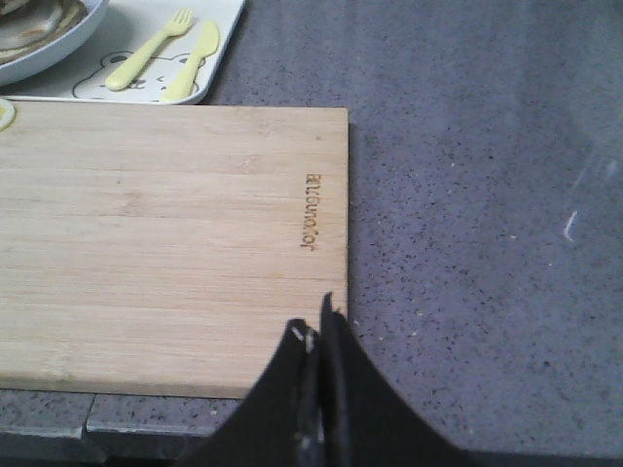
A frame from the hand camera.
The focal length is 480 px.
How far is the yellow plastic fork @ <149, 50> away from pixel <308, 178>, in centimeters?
25.5 cm.

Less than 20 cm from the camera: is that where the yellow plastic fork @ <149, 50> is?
No.

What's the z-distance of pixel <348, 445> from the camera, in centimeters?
6.6 cm.

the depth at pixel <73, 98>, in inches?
17.0 in.

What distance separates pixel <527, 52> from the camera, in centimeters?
49.0 cm.

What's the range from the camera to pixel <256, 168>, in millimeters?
342 mm.

